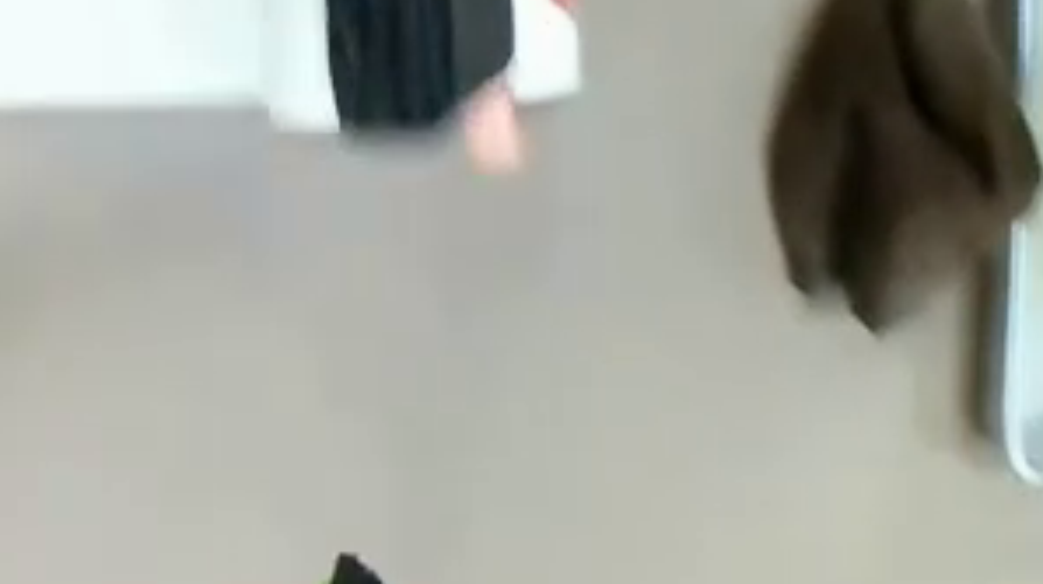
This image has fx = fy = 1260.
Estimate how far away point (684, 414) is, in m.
0.465
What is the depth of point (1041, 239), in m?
0.627
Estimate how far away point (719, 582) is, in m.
0.497
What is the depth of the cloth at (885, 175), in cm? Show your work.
Actual span ≈ 12.5 cm
Edges: (828, 285), (975, 7)
Span in pixels = √((975 - 828)² + (285 - 7)²) = 314 px
Distance from the camera = focal length · actual span / span in pixels = 1260 · 12.5 / 314 = 50.2 cm
